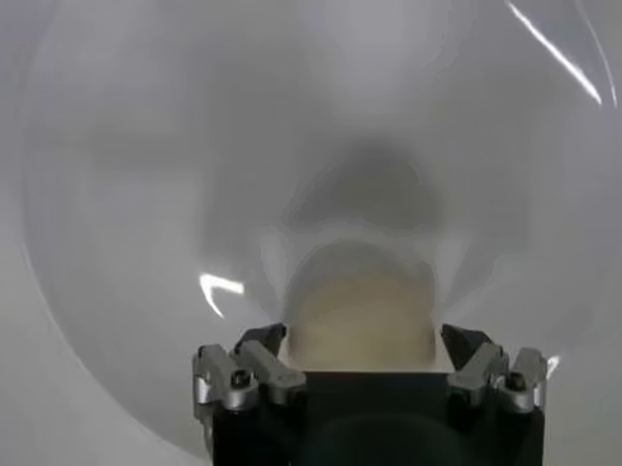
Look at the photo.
So how far away from us is pixel (309, 243) in this picture?

Maybe 23.8 centimeters.

Estimate, in the real 3D scene, the distance from pixel (55, 356) to pixel (494, 118).

Roughly 28.1 centimeters in a straight line.

Calculate the distance from pixel (309, 243) to pixel (62, 442).

approx 17.8 centimeters

Which has the lower depth value, pixel (62, 442) or pixel (50, 42)?

Pixel (50, 42) is nearer the lens.

